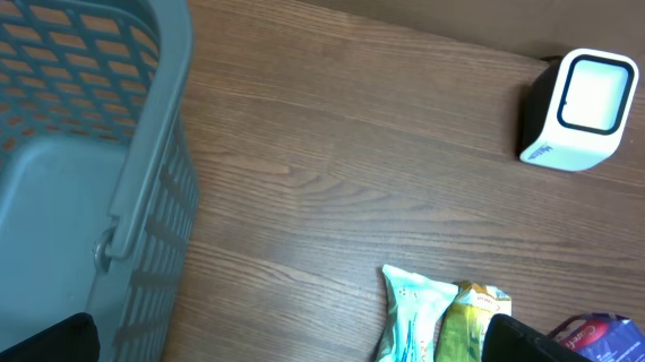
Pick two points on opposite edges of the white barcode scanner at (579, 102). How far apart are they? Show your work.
True size ≈ 14.0 cm
Opposite edges: (563, 169), (592, 50)
Apparent size = √((592 − 563)² + (169 − 50)²) = 122 px
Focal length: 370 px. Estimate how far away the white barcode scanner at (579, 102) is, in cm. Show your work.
Distance from the camera = focal length × true size / apparent size = 370 × 14.0 / 122 = 42.5 cm
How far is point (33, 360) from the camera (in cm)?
7.2
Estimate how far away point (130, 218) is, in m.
0.172
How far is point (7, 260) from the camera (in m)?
0.432
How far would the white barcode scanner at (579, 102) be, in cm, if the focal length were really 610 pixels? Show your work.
Distance from the camera = focal length × true size / apparent size = 610 × 14.0 / 122 = 70.0 cm
